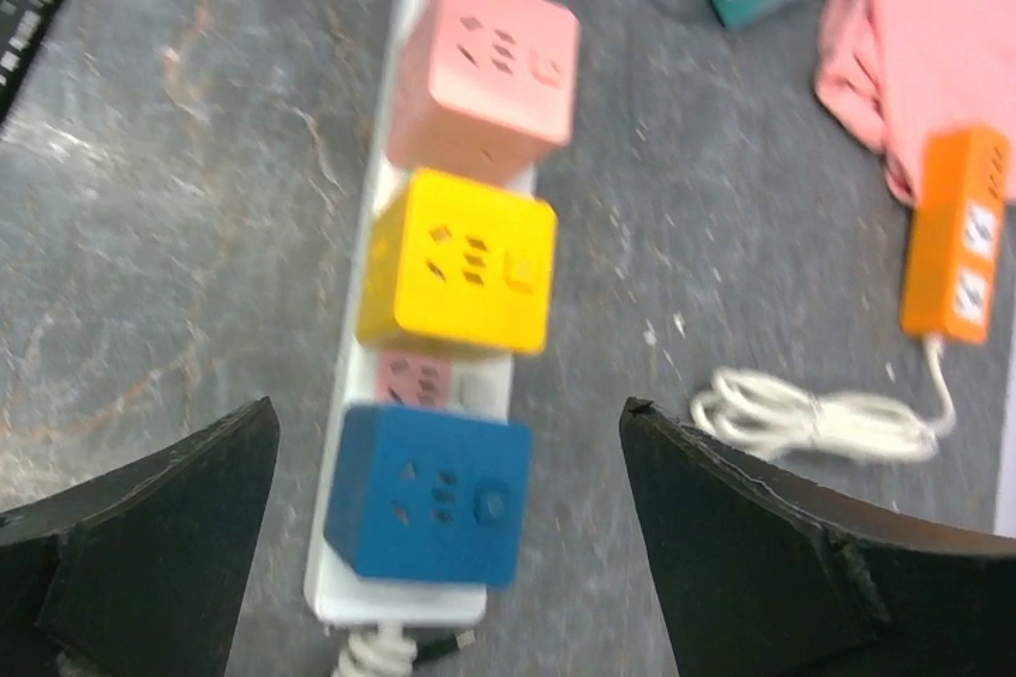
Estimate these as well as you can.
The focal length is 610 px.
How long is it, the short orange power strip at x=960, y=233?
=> ~0.158 m
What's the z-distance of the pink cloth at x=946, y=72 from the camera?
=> ~0.474 m
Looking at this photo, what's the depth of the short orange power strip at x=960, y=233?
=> ~0.433 m
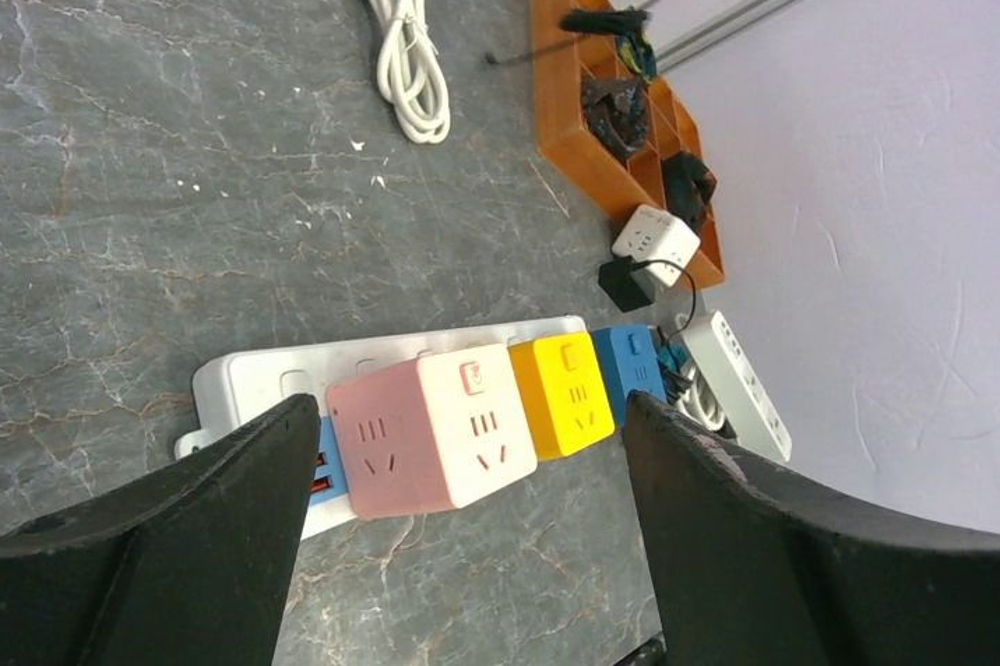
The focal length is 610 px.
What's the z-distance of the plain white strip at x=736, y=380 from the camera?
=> ~0.574 m
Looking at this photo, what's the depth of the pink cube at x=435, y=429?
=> ~0.225 m
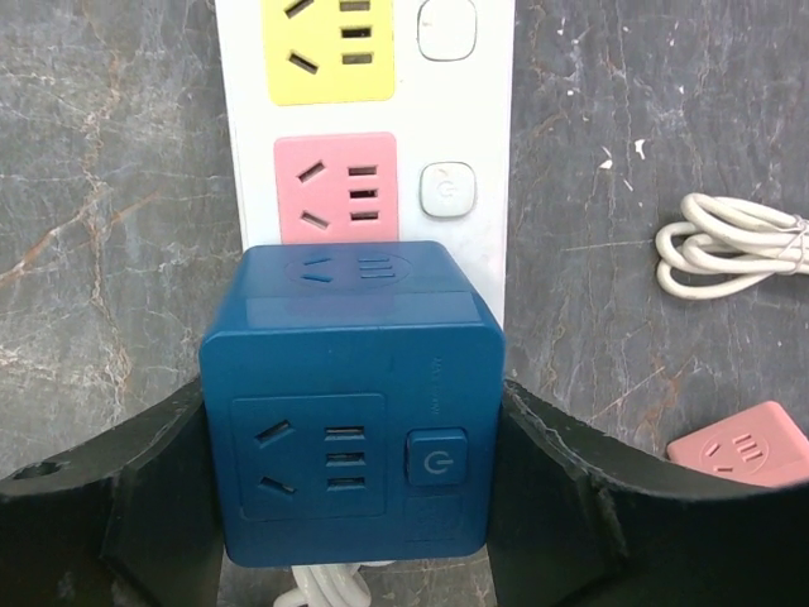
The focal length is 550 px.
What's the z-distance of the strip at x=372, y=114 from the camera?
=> ~0.151 m
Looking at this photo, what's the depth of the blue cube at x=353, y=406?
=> ~0.104 m
